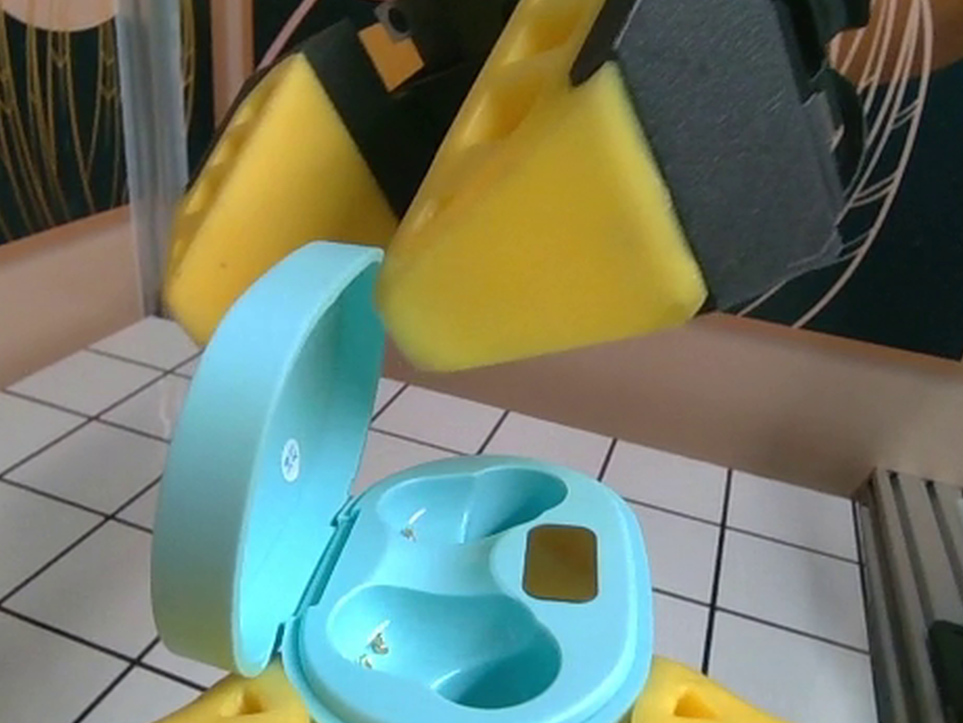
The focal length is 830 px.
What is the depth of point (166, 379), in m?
0.75
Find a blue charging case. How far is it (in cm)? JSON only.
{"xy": [454, 611], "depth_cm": 8.9}
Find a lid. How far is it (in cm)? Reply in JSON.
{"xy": [230, 558], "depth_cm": 7.7}
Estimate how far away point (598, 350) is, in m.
0.77
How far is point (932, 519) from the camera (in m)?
0.67
